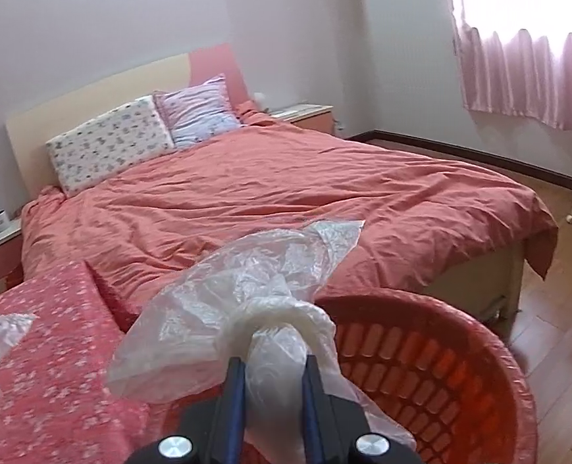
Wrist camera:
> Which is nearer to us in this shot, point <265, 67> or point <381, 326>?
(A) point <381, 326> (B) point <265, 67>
(A)
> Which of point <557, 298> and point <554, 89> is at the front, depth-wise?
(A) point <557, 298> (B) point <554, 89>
(A)
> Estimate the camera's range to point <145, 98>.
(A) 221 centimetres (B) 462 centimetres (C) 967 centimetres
(A)
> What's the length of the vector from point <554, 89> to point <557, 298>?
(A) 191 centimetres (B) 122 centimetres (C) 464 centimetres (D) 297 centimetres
(B)
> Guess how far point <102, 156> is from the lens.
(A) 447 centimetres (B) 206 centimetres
(B)
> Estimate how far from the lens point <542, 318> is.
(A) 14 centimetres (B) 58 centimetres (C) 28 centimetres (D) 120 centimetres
(D)
